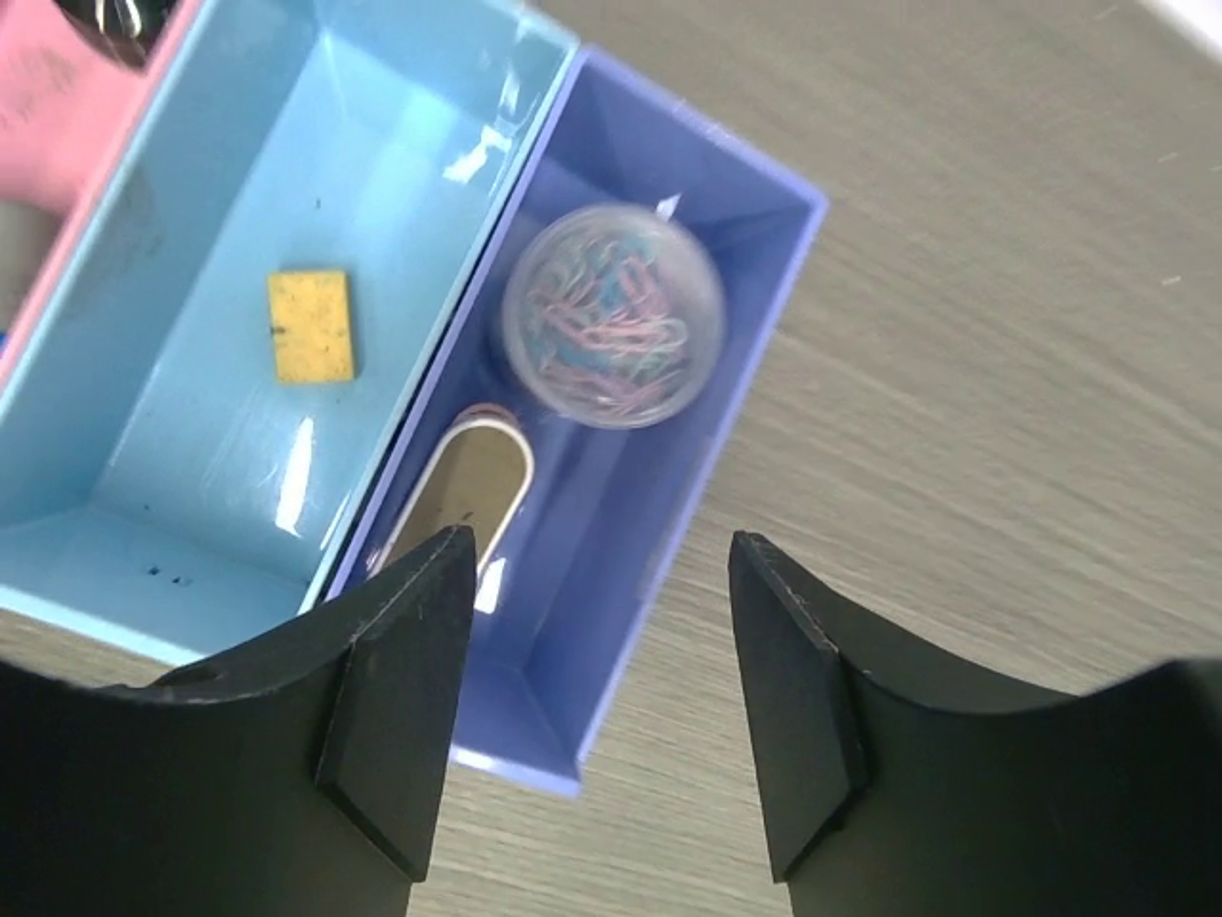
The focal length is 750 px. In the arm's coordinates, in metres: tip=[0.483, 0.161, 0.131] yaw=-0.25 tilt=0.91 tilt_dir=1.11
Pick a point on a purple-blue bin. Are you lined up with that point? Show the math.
Purple-blue bin: at (587, 549)
Where the gripper would land if lowered vertically: (525, 513)
Gap right in the picture ≈ 0.019 m
Gap up in the picture ≈ -0.012 m
Picture right, in the arm's axes = (cos(yaw), sin(yaw)) = (cos(-0.25), sin(-0.25)) = (0.969, -0.247)
Picture up, in the arm's axes = (-sin(yaw), cos(yaw)) = (0.247, 0.969)
Move = gap right · picture right + gap up · picture up = 0.019 · (0.969, -0.247) + (-0.012) · (0.247, 0.969) = (0.015, -0.016) m
Target = tip + move = (0.483, 0.161) + (0.015, -0.016) = (0.498, 0.145) m
Distance to move = √(0.015² + (-0.016)²) = 0.022 m
Lined up (within 0.02 m)? 0.022 ≥ 0.02, so no
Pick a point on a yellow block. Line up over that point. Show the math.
Yellow block: at (312, 333)
Where the gripper would land if lowered vertically: (525, 513)
Gap right in the picture ≈ -0.065 m
Gap up in the picture ≈ 0.054 m
Picture right, in the arm's axes = (cos(yaw), sin(yaw)) = (cos(-0.25), sin(-0.25)) = (0.969, -0.247)
Picture up, in the arm's axes = (-sin(yaw), cos(yaw)) = (0.247, 0.969)
Move = gap right · picture right + gap up · picture up = -0.065 · (0.969, -0.247) + 0.054 · (0.247, 0.969) = (-0.050, 0.068) m
Target = tip + move = (0.483, 0.161) + (-0.050, 0.068) = (0.433, 0.229) m
Distance to move = √((-0.050)² + 0.068²) = 0.084 m
Lined up before moving (within 0.02 m)? 0.084 ≥ 0.02, so no
